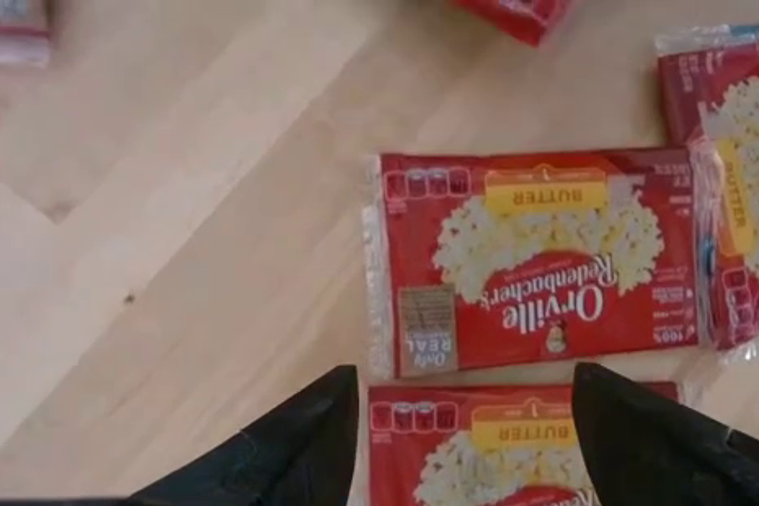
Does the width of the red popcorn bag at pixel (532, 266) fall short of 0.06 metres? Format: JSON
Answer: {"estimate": false}
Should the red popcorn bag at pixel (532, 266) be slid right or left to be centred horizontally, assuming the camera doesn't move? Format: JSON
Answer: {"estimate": "left"}
